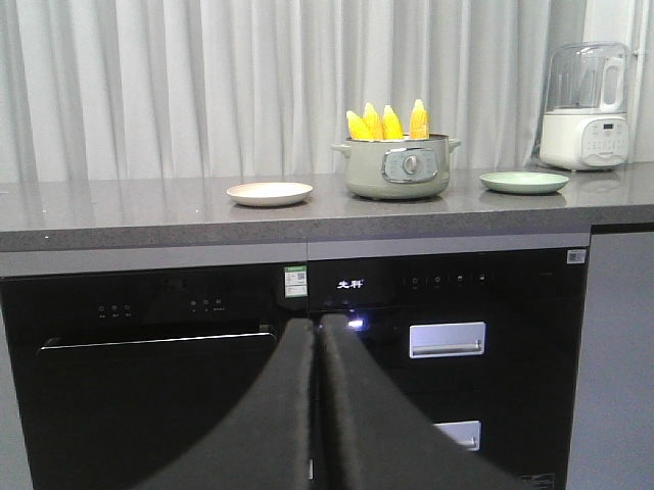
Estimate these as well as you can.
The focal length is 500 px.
Need depth of the pale green round plate at [523, 183] from the camera. (in centimeters) Answer: 112.5
